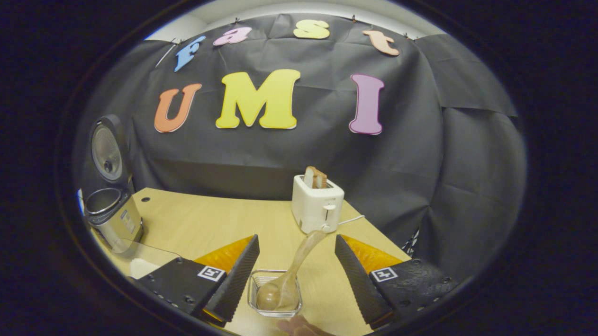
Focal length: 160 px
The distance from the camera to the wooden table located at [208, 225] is 17 in.
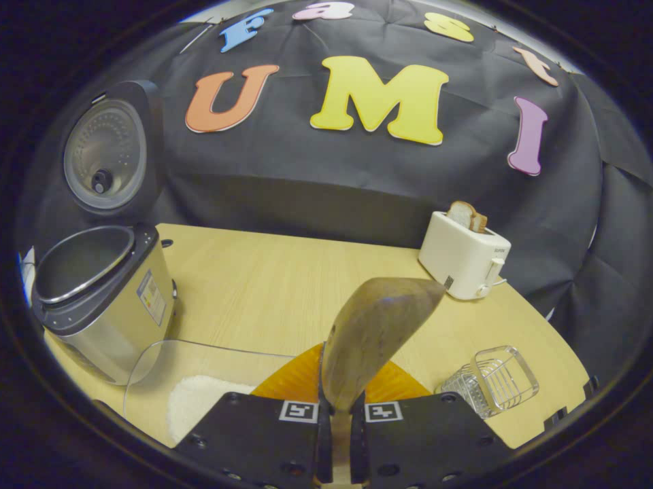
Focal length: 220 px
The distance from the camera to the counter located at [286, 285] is 17 in.
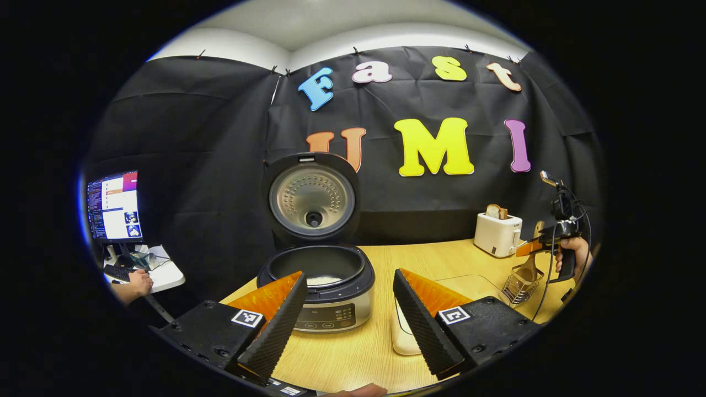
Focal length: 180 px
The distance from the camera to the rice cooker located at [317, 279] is 15 in.
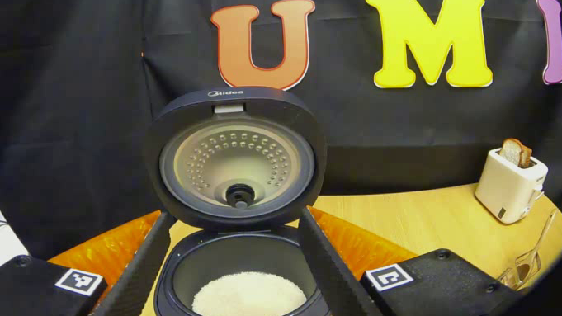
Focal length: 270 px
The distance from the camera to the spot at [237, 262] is 15 in.
